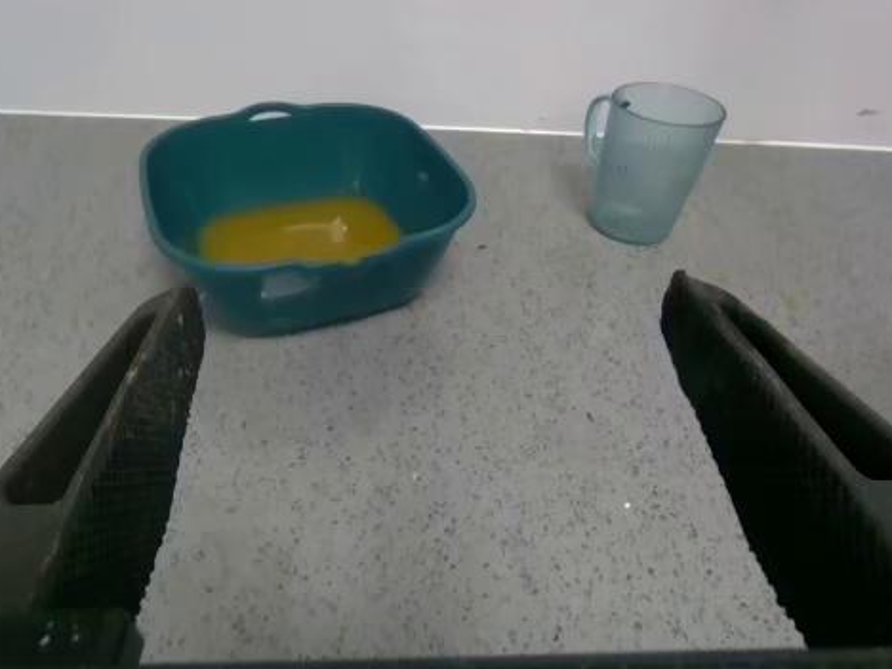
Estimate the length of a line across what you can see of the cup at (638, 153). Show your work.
Actual span ≈ 12.7 cm
Edges: (605, 232), (669, 83)
Span in pixels = sqrt((669 - 605)^2 + (232 - 83)^2) = 162 px
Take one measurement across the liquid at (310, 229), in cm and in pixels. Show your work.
Actual span ≈ 15.7 cm
Edges: (200, 232), (396, 227)
Span in pixels = sqrt((396 - 200)^2 + (232 - 227)^2) = 196 px
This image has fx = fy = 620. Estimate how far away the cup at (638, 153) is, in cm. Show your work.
Distance = focal length * actual span / span in pixels = 620 * 12.7 / 162 = 48.6 cm
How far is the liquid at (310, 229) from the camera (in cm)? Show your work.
Distance = focal length * actual span / span in pixels = 620 * 15.7 / 196 = 49.7 cm
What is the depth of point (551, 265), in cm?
48.6
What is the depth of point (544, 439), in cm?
35.8
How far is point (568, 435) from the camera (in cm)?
36.0
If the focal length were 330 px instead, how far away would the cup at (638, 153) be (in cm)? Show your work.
Distance = focal length * actual span / span in pixels = 330 * 12.7 / 162 = 25.9 cm
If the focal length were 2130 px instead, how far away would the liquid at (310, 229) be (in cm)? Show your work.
Distance = focal length * actual span / span in pixels = 2130 * 15.7 / 196 = 170.6 cm
